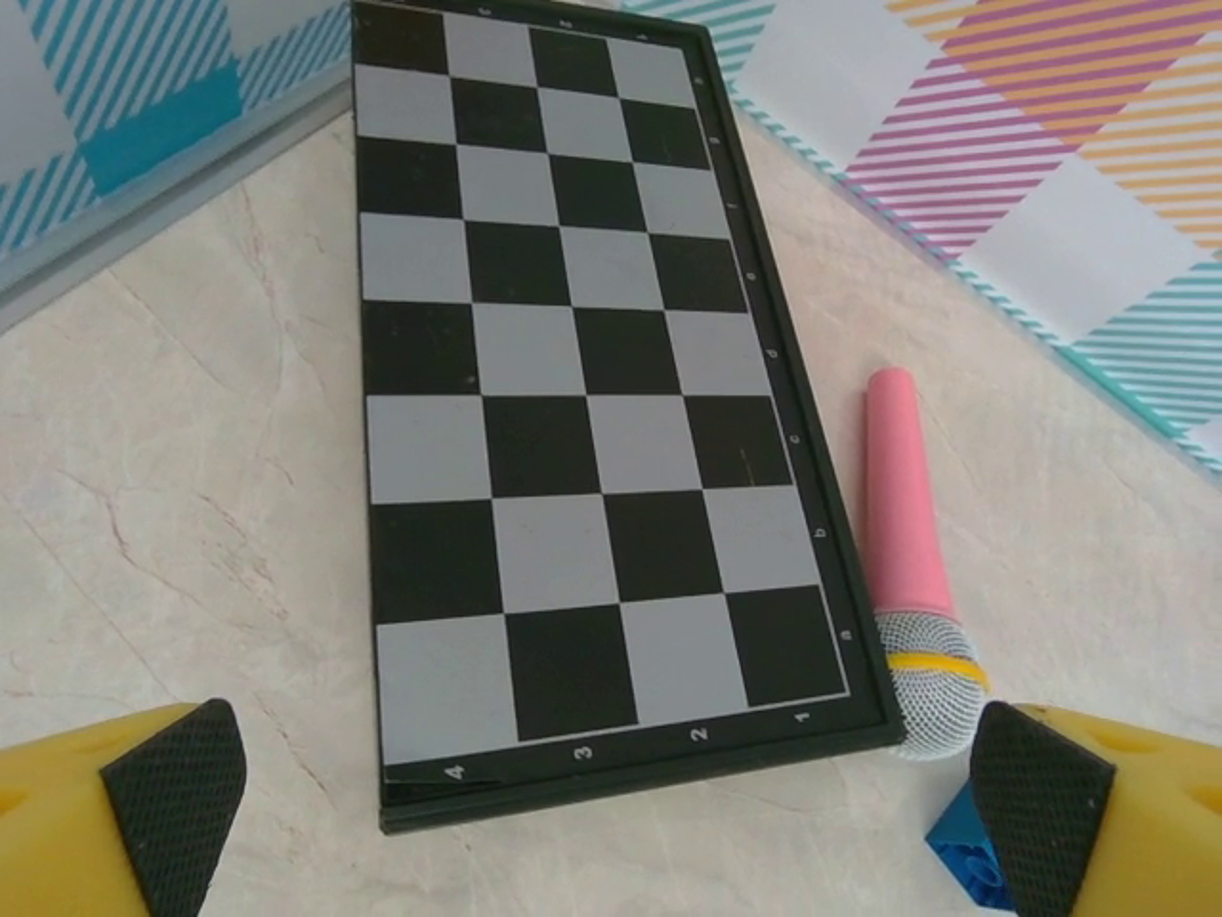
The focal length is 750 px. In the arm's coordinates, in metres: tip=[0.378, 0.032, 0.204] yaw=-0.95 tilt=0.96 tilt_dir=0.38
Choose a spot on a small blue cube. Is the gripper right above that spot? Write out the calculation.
Small blue cube: at (967, 864)
Going straight down, the gripper lands at: (442, 796)
Offset right in the image ≈ 0.206 m
Offset up in the image ≈ -0.023 m
Image right, in the arm's axes = (cos(yaw), sin(yaw)) = (cos(-0.95), sin(-0.95)) = (0.582, -0.813)
Image up, in the arm's axes = (-sin(yaw), cos(yaw)) = (0.813, 0.582)
Move = offset right × image right + offset up × image up = 0.206 × (0.582, -0.813) + (-0.023) × (0.813, 0.582) = (0.101, -0.181) m
Target = tip + move = (0.378, 0.032) + (0.101, -0.181) = (0.479, -0.149) m
Distance to move = √(0.101² + (-0.181)²) = 0.207 m
Lined up (within 0.02 m)? 0.207 ≥ 0.02, so no
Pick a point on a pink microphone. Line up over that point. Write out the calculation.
Pink microphone: at (902, 514)
Going straight down, the gripper lands at: (442, 796)
Offset right in the image ≈ 0.185 m
Offset up in the image ≈ 0.111 m
Image right, in the arm's axes = (cos(yaw), sin(yaw)) = (cos(-0.95), sin(-0.95)) = (0.582, -0.813)
Image up, in the arm's axes = (-sin(yaw), cos(yaw)) = (0.813, 0.582)
Move = offset right × image right + offset up × image up = 0.185 × (0.582, -0.813) + 0.111 × (0.813, 0.582) = (0.198, -0.086) m
Target = tip + move = (0.378, 0.032) + (0.198, -0.086) = (0.576, -0.054) m
Distance to move = √(0.198² + (-0.086)²) = 0.216 m
Already lined up (within 0.02 m)? 0.216 ≥ 0.02, so no
